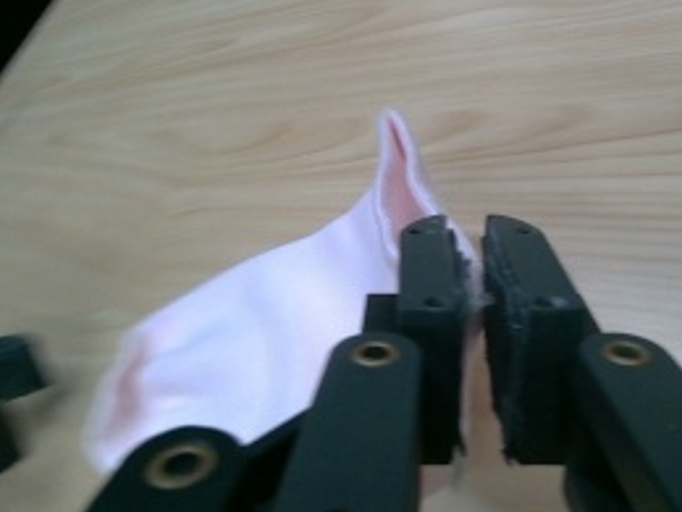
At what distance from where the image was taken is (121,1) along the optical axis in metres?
0.441

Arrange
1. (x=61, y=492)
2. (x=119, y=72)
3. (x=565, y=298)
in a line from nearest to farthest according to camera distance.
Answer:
1. (x=565, y=298)
2. (x=61, y=492)
3. (x=119, y=72)

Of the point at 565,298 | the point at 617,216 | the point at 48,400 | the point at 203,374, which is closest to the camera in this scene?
the point at 565,298

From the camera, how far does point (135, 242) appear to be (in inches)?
10.85

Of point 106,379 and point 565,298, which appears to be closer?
point 565,298

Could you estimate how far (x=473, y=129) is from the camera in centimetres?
18.6

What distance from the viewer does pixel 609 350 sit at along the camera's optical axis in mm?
69

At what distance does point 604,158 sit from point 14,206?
13.74 inches

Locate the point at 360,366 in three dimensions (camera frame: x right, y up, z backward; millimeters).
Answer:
(3, -13, -67)

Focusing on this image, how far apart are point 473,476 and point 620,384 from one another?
0.085 m

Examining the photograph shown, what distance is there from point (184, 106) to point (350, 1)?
10.4 cm

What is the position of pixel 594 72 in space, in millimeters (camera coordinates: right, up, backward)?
(79, 58, -168)

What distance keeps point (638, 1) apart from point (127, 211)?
0.789 ft

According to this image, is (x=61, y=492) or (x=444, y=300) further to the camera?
(x=61, y=492)

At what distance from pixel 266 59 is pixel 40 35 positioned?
1.079 ft

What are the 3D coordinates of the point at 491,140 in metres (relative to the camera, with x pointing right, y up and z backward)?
(0.049, 0.038, -0.180)

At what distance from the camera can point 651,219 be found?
137 millimetres

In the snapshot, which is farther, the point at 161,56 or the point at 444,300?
the point at 161,56

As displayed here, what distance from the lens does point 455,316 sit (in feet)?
0.238

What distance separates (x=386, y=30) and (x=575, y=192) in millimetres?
125

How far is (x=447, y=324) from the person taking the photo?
0.073 metres

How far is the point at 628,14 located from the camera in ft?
0.555

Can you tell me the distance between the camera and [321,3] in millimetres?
279
